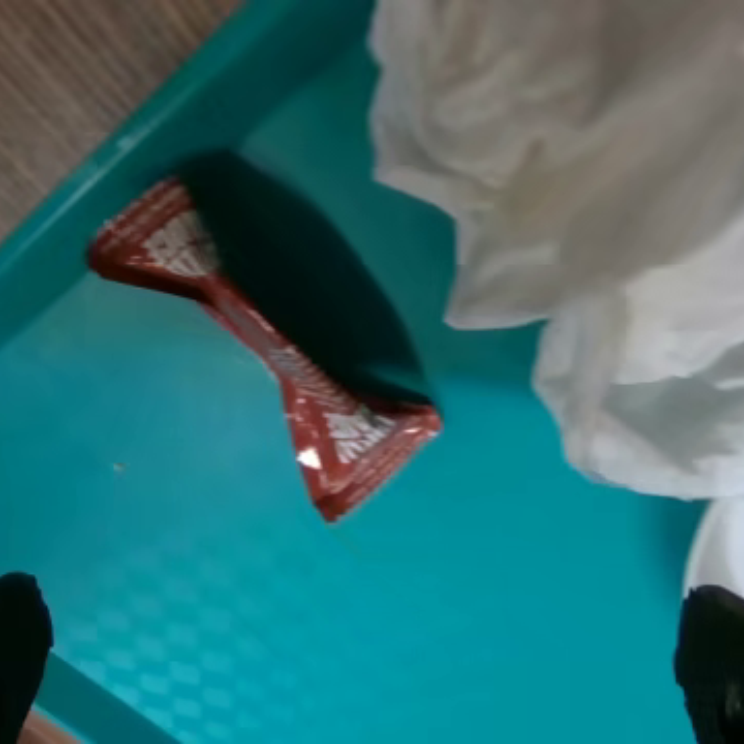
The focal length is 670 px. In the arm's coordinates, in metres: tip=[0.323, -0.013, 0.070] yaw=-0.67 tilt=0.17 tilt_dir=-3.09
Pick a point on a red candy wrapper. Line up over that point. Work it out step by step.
Red candy wrapper: pixel (358, 437)
Spot straight below the gripper: (402, 345)
Offset right in the picture: about -0.007 m
Offset up in the picture: about -0.013 m
Picture right, in the arm's axes = (cos(yaw), sin(yaw)) = (cos(-0.67), sin(-0.67)) = (0.784, -0.621)
Picture up, in the arm's axes = (-sin(yaw), cos(yaw)) = (0.621, 0.784)
Move = offset right * picture right + offset up * picture up = -0.007 * (0.784, -0.621) + (-0.013) * (0.621, 0.784) = (-0.014, -0.006) m
New position = tip + move = (0.323, -0.013) + (-0.014, -0.006) = (0.309, -0.019) m
Length of the move = sqrt((-0.014)^2 + (-0.006)^2) = 0.015 m
Already lined up (within 0.02 m)? 0.015 < 0.02, so yes
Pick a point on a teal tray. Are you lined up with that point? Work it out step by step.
Teal tray: pixel (459, 618)
Spot straight below the gripper: (402, 345)
Offset right in the picture: about 0.022 m
Offset up in the picture: about -0.096 m
Picture right, in the arm's axes = (cos(yaw), sin(yaw)) = (cos(-0.67), sin(-0.67)) = (0.784, -0.621)
Picture up, in the arm's axes = (-sin(yaw), cos(yaw)) = (0.621, 0.784)
Move = offset right * picture right + offset up * picture up = 0.022 * (0.784, -0.621) + (-0.096) * (0.621, 0.784) = (-0.042, -0.089) m
New position = tip + move = (0.323, -0.013) + (-0.042, -0.089) = (0.281, -0.102) m
Length of the move = sqrt((-0.042)^2 + (-0.089)^2) = 0.098 m
Lined up (within 0.02 m)? 0.098 >= 0.02, so no
